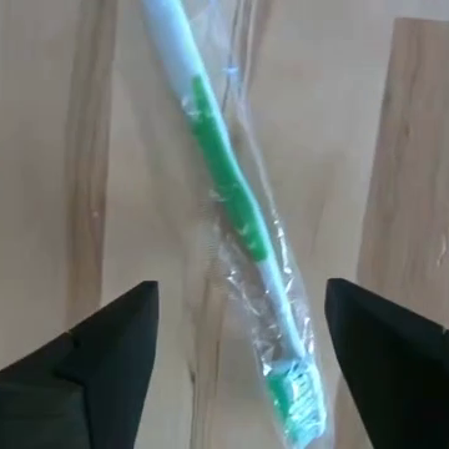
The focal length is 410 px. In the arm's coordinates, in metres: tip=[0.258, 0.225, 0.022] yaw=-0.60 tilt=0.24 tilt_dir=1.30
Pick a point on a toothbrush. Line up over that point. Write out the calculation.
Toothbrush: pixel (293, 376)
Going straight down, the gripper lands at: (249, 268)
Error right in the image: about 0.016 m
Error up in the image: about -0.035 m
Image right, in the arm's axes = (cos(yaw), sin(yaw)) = (cos(-0.60), sin(-0.60)) = (0.825, -0.565)
Image up, in the arm's axes = (-sin(yaw), cos(yaw)) = (0.565, 0.825)
Move = error right * image right + error up * image up = 0.016 * (0.825, -0.565) + (-0.035) * (0.565, 0.825) = (-0.007, -0.038) m
Goal = tip + move = (0.258, 0.225) + (-0.007, -0.038) = (0.251, 0.187) m
Length of the move = sqrt((-0.007)^2 + (-0.038)^2) = 0.039 m
Already lined up (within 0.02 m)? 0.039 >= 0.02, so no
